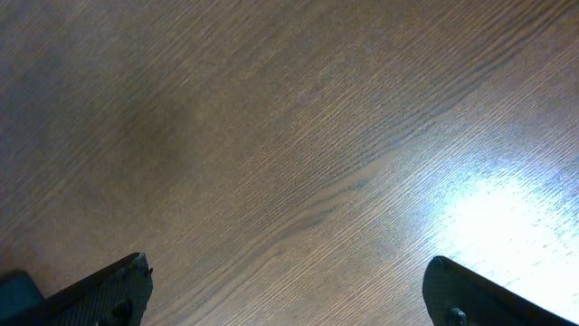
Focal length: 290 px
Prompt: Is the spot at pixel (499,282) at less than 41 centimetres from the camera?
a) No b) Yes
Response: b) Yes

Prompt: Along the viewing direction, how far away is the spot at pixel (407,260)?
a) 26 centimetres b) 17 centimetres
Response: a) 26 centimetres

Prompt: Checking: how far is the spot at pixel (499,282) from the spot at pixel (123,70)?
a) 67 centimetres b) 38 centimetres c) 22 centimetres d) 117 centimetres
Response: b) 38 centimetres

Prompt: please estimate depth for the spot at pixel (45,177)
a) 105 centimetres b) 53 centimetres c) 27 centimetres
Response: c) 27 centimetres

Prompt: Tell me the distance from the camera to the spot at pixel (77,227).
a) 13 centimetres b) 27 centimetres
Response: b) 27 centimetres

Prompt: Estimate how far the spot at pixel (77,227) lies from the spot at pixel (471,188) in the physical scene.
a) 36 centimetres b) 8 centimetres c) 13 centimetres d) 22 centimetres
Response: a) 36 centimetres

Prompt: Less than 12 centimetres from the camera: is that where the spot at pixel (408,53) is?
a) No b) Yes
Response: a) No

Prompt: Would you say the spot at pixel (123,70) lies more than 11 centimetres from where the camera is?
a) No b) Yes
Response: b) Yes

